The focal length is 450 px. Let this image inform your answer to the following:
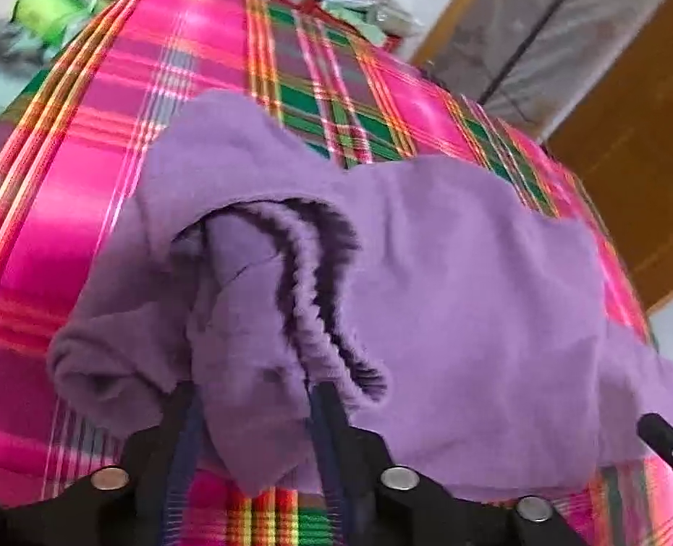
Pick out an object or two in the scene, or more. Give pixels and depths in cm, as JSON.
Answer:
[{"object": "purple garment", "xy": [445, 301], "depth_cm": 25.1}]

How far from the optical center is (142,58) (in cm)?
28.8

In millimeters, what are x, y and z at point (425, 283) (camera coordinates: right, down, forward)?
(51, 6, 251)

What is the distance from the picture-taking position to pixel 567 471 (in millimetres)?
231

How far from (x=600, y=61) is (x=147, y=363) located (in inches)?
83.01

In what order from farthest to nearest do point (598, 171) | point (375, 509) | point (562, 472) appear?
1. point (598, 171)
2. point (562, 472)
3. point (375, 509)

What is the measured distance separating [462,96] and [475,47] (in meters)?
1.209

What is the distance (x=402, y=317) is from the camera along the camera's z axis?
0.769ft

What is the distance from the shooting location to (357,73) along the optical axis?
1.501ft

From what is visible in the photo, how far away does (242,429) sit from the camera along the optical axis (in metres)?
0.137

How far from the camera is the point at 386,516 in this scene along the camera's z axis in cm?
7.4

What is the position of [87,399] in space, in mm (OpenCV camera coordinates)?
(-83, 44, 130)

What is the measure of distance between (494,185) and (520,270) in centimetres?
6.5

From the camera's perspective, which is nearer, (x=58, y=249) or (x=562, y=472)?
(x=58, y=249)

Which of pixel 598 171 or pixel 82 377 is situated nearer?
pixel 82 377

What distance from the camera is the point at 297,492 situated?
0.172 meters

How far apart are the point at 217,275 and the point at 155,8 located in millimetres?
363

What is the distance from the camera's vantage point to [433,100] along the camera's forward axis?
0.529m
